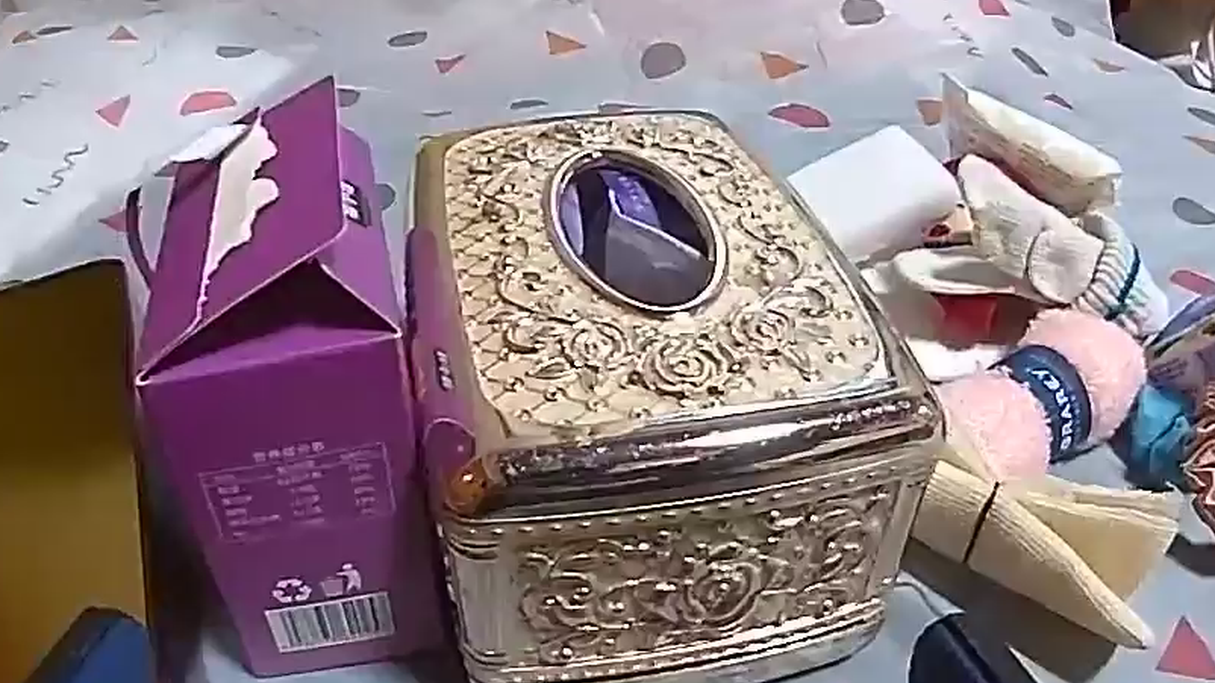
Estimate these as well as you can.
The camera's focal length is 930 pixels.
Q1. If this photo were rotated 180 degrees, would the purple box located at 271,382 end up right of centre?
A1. Yes

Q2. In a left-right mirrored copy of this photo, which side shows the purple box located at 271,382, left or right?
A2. Right

